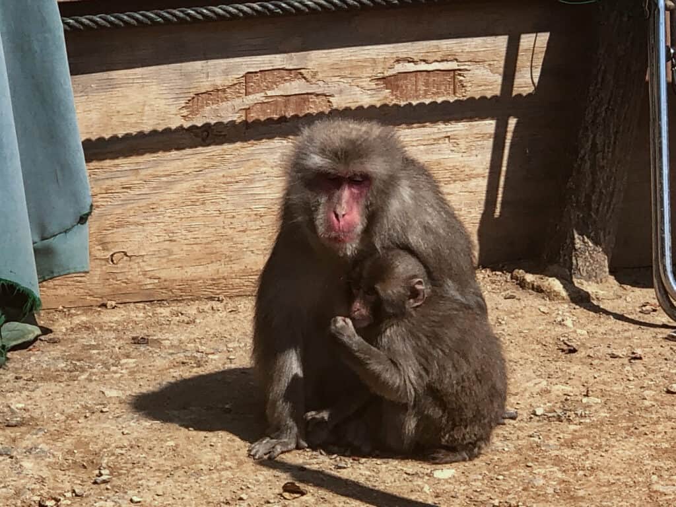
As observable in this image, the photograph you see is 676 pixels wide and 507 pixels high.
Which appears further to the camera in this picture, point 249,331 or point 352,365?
point 249,331

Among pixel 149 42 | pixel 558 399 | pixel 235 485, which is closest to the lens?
pixel 235 485

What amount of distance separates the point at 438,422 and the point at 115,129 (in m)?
2.66

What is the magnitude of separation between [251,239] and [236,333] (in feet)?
2.06

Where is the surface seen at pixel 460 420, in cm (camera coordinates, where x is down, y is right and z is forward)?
(64, 47, 452)

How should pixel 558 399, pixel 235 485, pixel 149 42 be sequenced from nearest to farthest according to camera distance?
pixel 235 485 → pixel 558 399 → pixel 149 42

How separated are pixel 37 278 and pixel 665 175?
3152 millimetres

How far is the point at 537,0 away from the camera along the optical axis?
21.7 feet

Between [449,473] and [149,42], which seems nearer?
[449,473]

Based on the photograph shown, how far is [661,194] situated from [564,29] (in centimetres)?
133

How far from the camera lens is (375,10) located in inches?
253

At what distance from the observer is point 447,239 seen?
4.59 metres

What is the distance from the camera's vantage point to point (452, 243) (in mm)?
4602

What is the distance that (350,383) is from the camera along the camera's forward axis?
4832 millimetres

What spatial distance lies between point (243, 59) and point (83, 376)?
6.36 feet

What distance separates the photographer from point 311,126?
191 inches

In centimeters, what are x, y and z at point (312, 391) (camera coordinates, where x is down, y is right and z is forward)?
(57, -11, 485)

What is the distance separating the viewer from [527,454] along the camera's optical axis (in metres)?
4.62

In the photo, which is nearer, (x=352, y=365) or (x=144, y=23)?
(x=352, y=365)

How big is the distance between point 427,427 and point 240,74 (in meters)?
2.56

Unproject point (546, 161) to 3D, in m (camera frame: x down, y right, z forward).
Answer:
(-0.54, 1.22, 6.86)

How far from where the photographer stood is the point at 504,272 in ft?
22.7

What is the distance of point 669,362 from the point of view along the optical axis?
5676 mm
